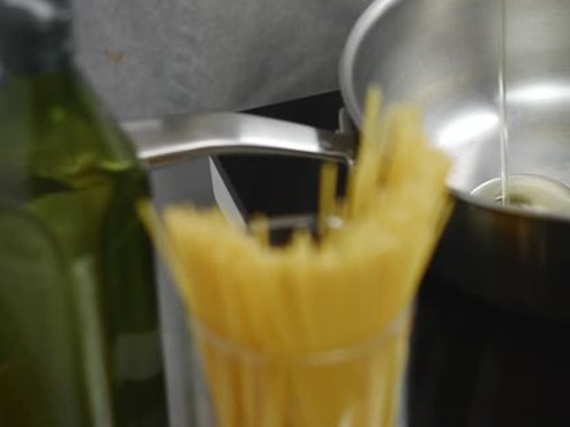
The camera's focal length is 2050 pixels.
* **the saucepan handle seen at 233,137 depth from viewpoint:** 89.7 cm
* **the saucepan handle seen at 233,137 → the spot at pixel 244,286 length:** 20.0 cm
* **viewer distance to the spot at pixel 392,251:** 70.8 cm
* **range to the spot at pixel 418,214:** 71.5 cm
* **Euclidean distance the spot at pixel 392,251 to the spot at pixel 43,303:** 17.2 cm
